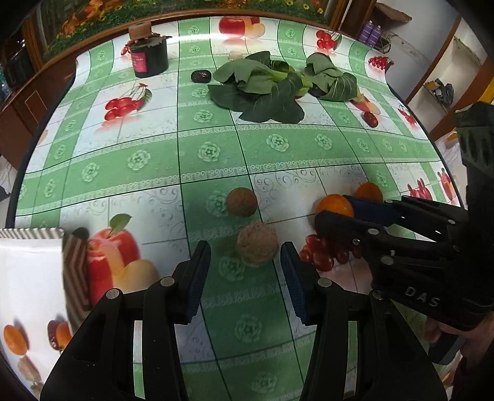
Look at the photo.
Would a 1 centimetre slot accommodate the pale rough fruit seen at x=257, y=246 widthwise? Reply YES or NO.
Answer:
NO.
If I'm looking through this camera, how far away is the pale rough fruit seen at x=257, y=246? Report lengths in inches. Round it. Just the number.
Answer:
5
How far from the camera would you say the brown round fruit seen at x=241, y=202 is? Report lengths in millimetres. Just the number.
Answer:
134
